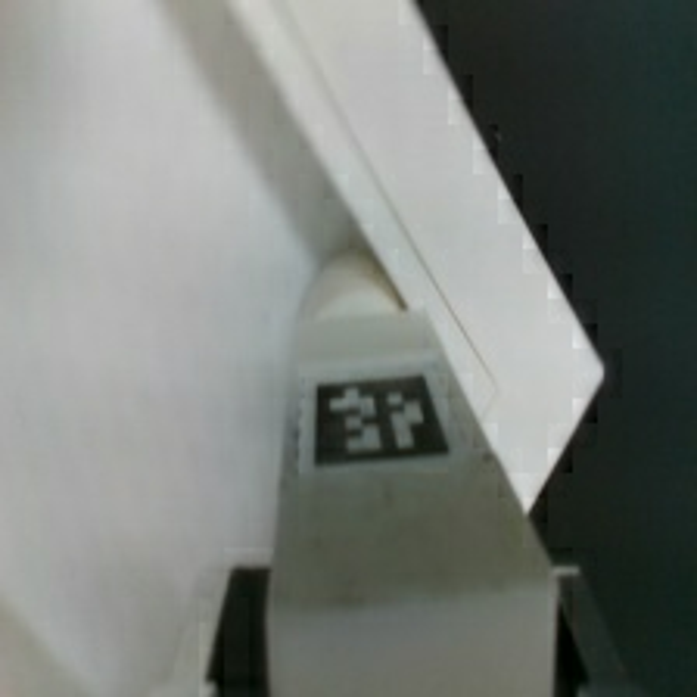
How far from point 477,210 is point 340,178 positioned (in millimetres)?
33

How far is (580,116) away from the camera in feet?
0.476

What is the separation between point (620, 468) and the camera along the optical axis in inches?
6.52

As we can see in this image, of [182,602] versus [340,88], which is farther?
[182,602]

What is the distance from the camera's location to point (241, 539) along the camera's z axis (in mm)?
153

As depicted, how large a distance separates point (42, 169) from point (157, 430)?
50 mm

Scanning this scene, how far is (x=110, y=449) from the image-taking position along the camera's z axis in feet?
0.476

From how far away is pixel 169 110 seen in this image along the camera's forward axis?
13.1cm

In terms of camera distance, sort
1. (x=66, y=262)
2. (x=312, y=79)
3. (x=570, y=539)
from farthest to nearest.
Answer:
1. (x=570, y=539)
2. (x=66, y=262)
3. (x=312, y=79)

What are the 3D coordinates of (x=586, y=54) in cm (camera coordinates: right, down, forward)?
(6.7, -4.7, 14.2)

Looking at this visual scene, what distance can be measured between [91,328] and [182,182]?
35mm

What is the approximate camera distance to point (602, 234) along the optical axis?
152mm

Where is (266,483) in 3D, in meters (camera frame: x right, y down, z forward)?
(-0.027, 0.024, 0.151)

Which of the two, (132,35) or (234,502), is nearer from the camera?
(132,35)

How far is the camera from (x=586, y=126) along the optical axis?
0.478 feet

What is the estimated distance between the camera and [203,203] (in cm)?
13.6

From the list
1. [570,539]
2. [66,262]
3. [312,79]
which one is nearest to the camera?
[312,79]

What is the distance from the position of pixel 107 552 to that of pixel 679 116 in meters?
0.188

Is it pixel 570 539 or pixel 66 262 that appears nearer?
pixel 66 262

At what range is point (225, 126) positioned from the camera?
133 millimetres

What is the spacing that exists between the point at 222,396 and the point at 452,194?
2.93 inches

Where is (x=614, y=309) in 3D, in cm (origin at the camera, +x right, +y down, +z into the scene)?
(8.3, -0.6, 15.6)

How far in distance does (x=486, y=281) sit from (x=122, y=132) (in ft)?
0.320
